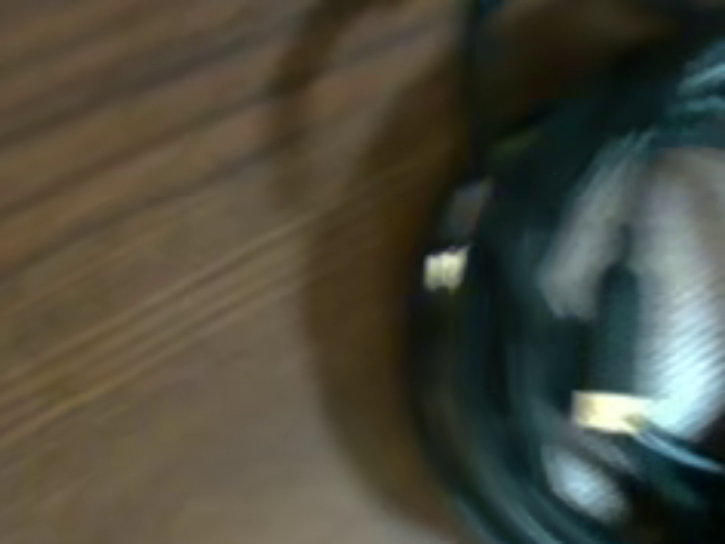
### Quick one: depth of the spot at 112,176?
Its depth is about 17.4 cm.

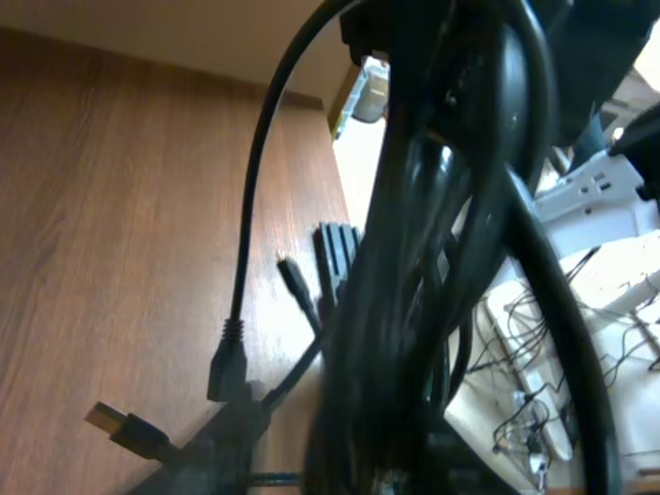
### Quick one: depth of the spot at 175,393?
Its depth is about 45.0 cm.

